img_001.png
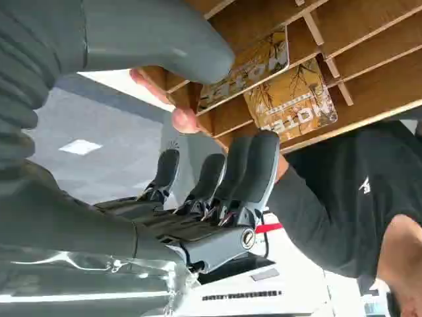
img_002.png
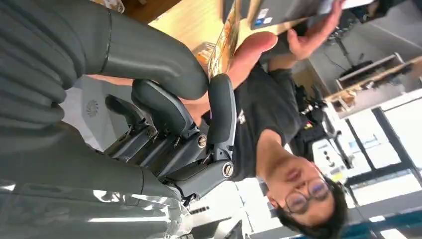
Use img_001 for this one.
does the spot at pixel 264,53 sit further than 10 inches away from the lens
No
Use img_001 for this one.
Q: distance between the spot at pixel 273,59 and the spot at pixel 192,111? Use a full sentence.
Between the spot at pixel 273,59 and the spot at pixel 192,111, the distance is 3.3 inches.
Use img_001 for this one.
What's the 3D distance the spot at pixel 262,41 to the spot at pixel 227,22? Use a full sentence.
The 3D distance between the spot at pixel 262,41 and the spot at pixel 227,22 comes to 1.1 inches.
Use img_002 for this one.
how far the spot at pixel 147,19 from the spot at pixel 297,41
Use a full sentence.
Between the spot at pixel 147,19 and the spot at pixel 297,41, the distance is 20.8 inches.
